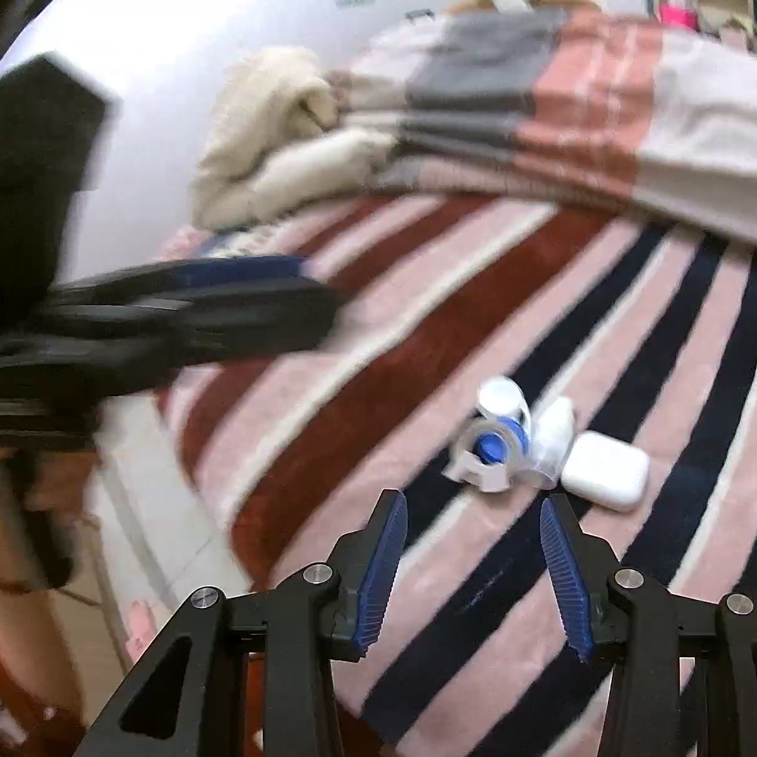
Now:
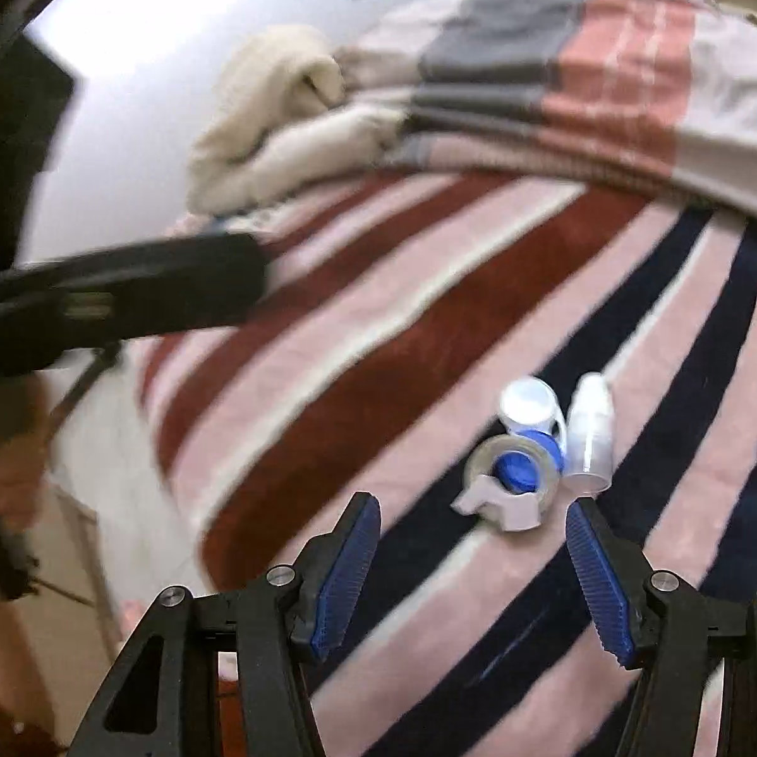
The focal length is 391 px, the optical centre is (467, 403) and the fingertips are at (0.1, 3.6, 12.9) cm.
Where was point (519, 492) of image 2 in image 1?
[493, 464]
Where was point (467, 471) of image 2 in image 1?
[453, 448]
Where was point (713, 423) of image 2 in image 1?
[651, 411]
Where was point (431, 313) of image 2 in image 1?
[423, 326]
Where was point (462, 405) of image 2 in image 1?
[448, 400]
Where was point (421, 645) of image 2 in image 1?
[422, 584]
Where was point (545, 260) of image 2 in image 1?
[517, 278]
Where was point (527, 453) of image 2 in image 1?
[499, 434]
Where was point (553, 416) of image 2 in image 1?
[520, 407]
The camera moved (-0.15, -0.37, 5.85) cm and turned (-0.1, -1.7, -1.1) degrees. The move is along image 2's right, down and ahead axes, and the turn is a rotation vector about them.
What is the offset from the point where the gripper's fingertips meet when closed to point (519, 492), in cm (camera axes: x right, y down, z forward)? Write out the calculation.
In image 1: (493, 464)
Lens distortion: small
Corrected for the turn = (493, 464) rotated by (0.1, 1.7, 1.1) degrees = (503, 464)
Parallax in y = 464 - 492 = -28 px
Pixels from centre = 464 - 403 = 61 px
Depth = (focal length · move down - pixels from centre · move ahead) / parallax = (391 · (-0.37) - 61 · 5.85) / (-28) = (-144.67 - 356.85) / (-28) = -501.52 / (-28) = 17.9 cm
Right of the camera ≈ 2.5 cm
Down from the camera ≈ 4.2 cm
From the fingertips = (right, down, depth) - fingertips = (2.5, 4.2, 17.9) - (0.1, 3.6, 12.9) = (2.4, 0.6, 5.0) cm
Would the fingertips close on that exact spot? no
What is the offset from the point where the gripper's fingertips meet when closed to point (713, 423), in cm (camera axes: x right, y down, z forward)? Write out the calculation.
In image 1: (651, 411)
Lens distortion: too large to triangulate
Depth by eye ≈ 18.3 cm
Right of the camera ≈ 13.5 cm
Down from the camera ≈ 1.1 cm
From the fingertips = (right, down, depth) - fingertips = (13.5, 1.1, 18.3) - (0.1, 3.6, 12.9) = (13.4, -2.5, 5.4) cm
Would the fingertips close on that exact spot? no
